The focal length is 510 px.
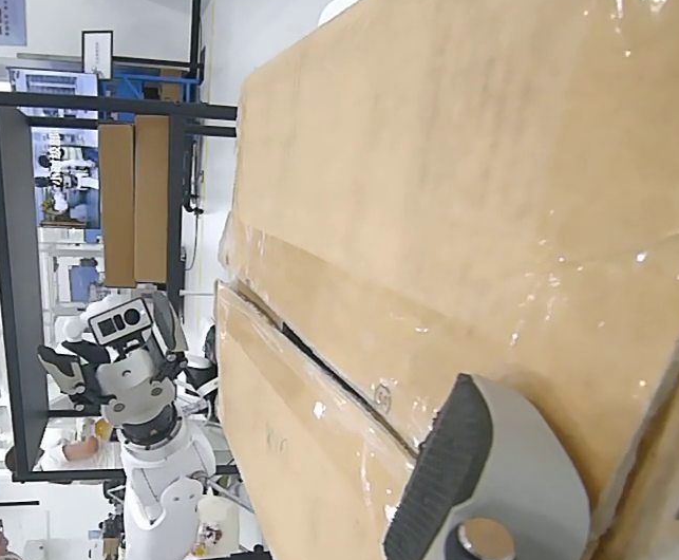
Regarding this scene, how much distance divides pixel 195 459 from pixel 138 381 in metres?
0.15

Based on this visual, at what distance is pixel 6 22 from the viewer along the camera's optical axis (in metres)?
3.17

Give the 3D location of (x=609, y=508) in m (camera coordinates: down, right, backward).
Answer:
(0.038, 0.044, -0.088)

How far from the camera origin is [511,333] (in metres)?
0.10

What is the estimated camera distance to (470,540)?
0.236ft

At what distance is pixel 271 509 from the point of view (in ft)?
0.83

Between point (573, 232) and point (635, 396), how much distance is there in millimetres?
28

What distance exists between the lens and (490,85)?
4.73 inches

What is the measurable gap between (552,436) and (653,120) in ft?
0.16

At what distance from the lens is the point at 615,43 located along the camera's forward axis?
0.10 meters

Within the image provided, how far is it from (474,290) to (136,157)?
0.90 meters

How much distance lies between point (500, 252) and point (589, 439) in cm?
3.8

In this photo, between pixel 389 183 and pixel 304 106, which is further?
pixel 304 106

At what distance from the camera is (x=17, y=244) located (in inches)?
34.36

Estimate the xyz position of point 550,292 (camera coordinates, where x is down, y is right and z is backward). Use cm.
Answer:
(0.3, 3.6, -9.7)

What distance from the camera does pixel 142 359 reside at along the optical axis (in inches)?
17.08

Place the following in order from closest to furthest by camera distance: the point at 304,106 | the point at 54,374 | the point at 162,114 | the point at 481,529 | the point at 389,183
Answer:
1. the point at 481,529
2. the point at 389,183
3. the point at 304,106
4. the point at 54,374
5. the point at 162,114

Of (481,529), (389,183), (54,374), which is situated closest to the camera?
(481,529)

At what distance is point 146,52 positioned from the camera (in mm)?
3478

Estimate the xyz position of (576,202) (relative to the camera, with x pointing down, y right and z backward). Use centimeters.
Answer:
(-1.1, 3.8, -9.6)

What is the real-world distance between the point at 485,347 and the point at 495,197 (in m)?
0.03

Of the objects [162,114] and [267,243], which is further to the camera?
[162,114]

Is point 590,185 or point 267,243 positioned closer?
point 590,185
